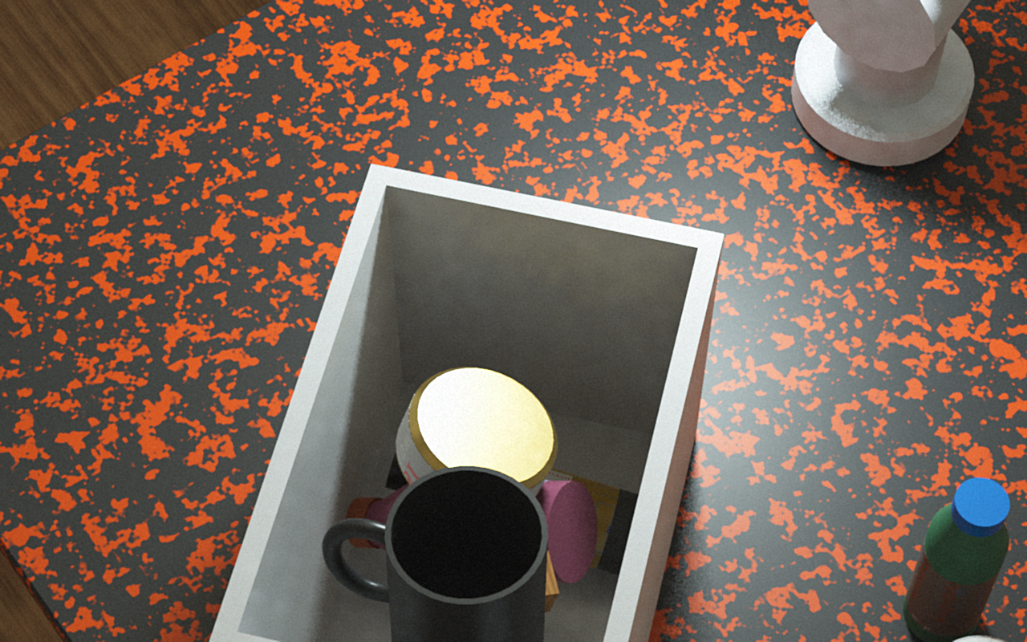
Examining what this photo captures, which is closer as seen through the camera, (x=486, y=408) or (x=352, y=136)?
(x=486, y=408)

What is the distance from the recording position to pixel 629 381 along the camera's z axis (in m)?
1.380

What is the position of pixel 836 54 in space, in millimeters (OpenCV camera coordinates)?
(217, -178, 1529)

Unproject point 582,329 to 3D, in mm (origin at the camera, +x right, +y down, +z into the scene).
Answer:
(40, 5, 1342)

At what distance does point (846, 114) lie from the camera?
1519 mm

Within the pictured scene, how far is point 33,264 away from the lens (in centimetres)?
149.9

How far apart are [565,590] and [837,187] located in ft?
1.152

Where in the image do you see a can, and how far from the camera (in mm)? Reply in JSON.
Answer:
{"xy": [476, 428], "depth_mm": 1237}

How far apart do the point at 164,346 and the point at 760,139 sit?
425mm

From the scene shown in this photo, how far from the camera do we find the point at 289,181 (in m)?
1.534

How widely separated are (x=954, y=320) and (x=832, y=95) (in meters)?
0.175

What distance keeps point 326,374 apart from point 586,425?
0.269m

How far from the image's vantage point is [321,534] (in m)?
1.285

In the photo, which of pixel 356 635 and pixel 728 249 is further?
pixel 728 249

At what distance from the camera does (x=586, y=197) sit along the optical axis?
5.009 feet

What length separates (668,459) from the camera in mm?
1173

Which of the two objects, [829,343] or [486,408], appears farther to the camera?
[829,343]

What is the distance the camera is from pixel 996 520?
1239mm

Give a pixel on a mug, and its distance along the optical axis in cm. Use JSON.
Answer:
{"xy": [456, 558], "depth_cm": 121.3}
